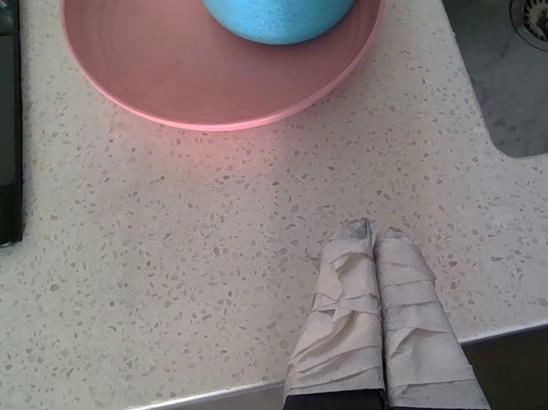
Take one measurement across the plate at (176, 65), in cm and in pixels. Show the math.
Real size ~ 16.6 cm
Endpoints: (78, 65), (357, 65)
Size in the image = 357 - 78 = 279 px
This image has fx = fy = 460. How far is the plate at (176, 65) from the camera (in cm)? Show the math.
Distance from the camera = focal length * real size / size in the image = 460 * 16.6 / 279 = 27.4 cm
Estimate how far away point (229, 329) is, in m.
0.26
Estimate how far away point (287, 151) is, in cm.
29.1
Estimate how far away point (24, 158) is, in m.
0.29
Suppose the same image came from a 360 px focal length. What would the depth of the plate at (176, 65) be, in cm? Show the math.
Distance from the camera = focal length * real size / size in the image = 360 * 16.6 / 279 = 21.4 cm
